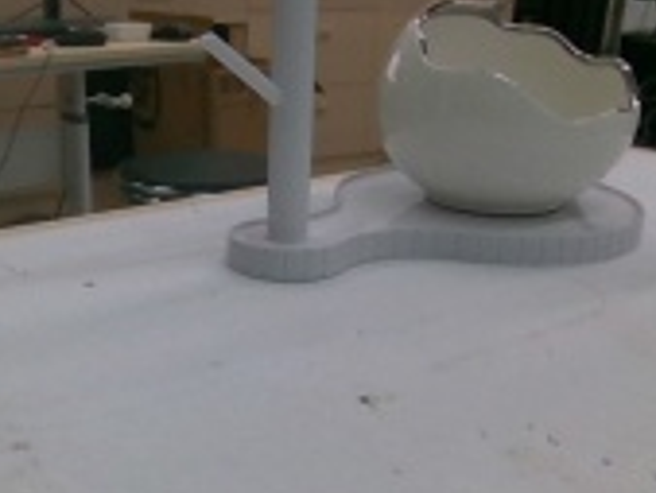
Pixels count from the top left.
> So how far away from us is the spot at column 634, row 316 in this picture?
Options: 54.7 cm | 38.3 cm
38.3 cm
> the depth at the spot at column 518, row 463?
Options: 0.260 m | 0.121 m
0.260 m
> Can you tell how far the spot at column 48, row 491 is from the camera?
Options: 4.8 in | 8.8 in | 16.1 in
8.8 in
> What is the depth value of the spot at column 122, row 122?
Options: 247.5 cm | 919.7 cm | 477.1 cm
247.5 cm
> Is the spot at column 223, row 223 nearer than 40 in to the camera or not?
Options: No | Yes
Yes
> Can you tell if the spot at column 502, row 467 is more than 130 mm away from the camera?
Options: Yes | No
Yes
